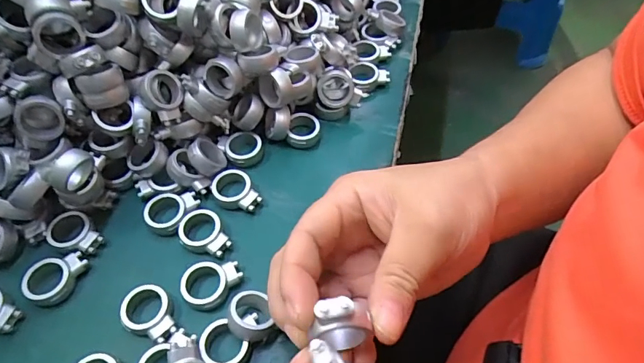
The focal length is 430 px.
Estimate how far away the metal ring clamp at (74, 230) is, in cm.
27.1
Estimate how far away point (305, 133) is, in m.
0.307
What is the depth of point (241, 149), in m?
0.301
